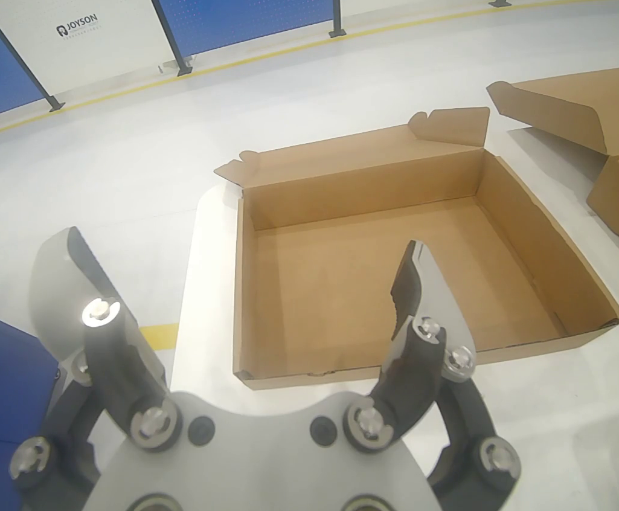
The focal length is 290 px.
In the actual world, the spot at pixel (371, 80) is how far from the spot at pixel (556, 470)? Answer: They're about 227 centimetres apart.
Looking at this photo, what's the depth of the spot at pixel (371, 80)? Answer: Roughly 200 centimetres from the viewpoint.
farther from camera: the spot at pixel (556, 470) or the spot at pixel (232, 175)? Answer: The spot at pixel (232, 175) is farther.
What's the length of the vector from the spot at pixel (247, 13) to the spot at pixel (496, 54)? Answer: Close to 202 centimetres.
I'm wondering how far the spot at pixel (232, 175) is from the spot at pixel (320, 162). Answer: Estimated: 14 centimetres.
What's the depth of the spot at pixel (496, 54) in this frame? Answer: About 201 centimetres from the camera.
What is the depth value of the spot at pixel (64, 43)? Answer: About 212 centimetres.
